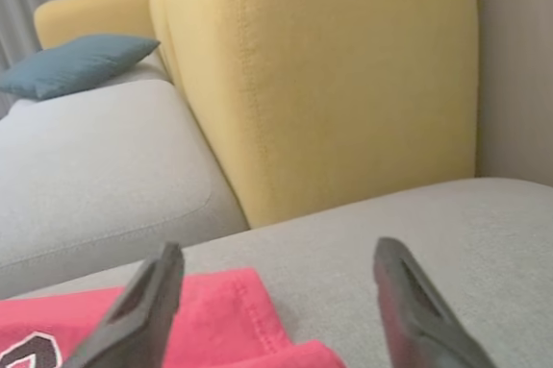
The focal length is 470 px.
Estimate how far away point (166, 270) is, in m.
0.098
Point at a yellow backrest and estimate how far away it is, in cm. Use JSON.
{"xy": [315, 3], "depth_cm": 48.8}
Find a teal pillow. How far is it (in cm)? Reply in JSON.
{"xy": [76, 65], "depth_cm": 156.0}
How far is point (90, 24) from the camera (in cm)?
255.8
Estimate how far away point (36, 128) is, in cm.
109.1
